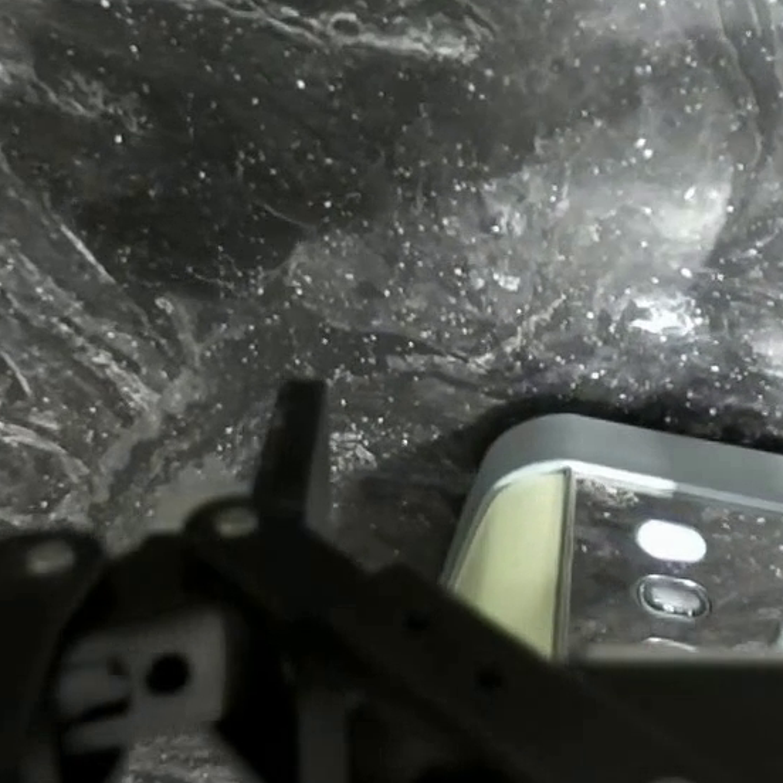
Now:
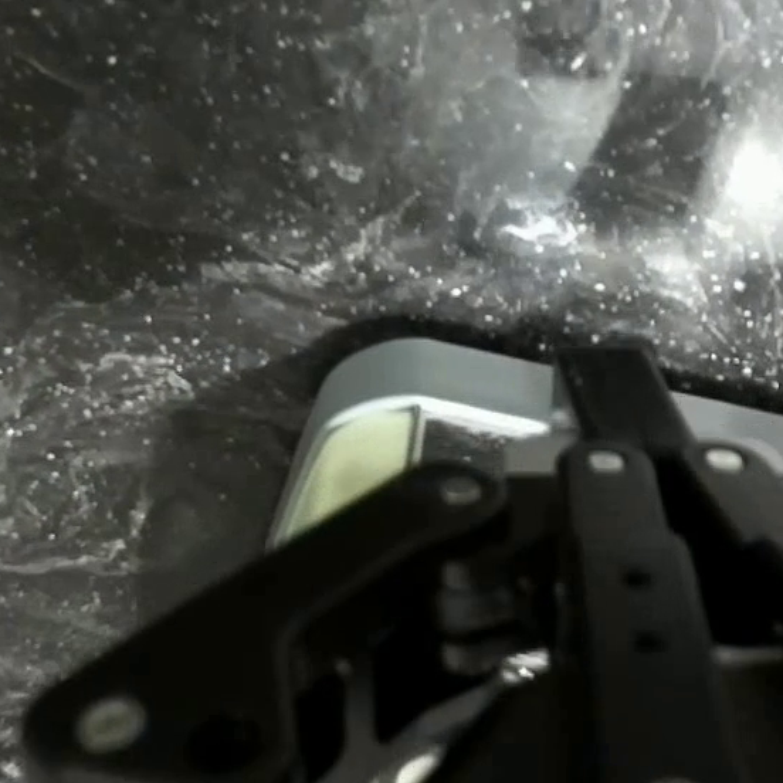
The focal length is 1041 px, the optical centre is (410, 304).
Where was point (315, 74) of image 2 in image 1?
[483, 209]
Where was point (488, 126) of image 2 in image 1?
[619, 244]
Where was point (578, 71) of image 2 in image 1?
[690, 200]
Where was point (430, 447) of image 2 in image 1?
[579, 504]
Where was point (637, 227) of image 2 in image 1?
[743, 319]
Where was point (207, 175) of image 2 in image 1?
[396, 287]
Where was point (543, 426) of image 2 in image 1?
[673, 484]
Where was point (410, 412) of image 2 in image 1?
[563, 474]
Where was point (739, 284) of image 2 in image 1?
out of view
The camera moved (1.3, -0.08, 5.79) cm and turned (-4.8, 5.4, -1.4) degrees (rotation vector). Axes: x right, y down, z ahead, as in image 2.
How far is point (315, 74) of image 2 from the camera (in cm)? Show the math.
Same point in image 1: (483, 209)
Lens distortion: small
Without the rotation = (483, 209) rotated by (4.8, -5.4, 1.4) degrees = (388, 121)
Shift in x = 388 − 315 = 73 px
Pixels from centre = 388 − 410 = -22 px
Depth = (focal length × move right − pixels from centre × move ahead) ÷ shift = (1041 × 1.3 − (-22) × 5.79) ÷ 73 = (1353.3 − (-127.38)) ÷ 73 = 1480.68 ÷ 73 = 20.3 cm
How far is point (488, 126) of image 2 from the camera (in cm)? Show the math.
Same point in image 1: (619, 244)
Lens distortion: small
Without the rotation = (619, 244) rotated by (4.8, -5.4, 1.4) degrees = (522, 161)
Shift in y = 161 − 126 = 35 px
Pixels from centre = 161 − 304 = -143 px
Depth = (focal length × move down − pixels from centre × move ahead) ÷ shift = (1041 × (-0.08) − (-143) × 5.79) ÷ 35 = (-83.28 − (-827.97)) ÷ 35 = 744.69 ÷ 35 = 21.3 cm
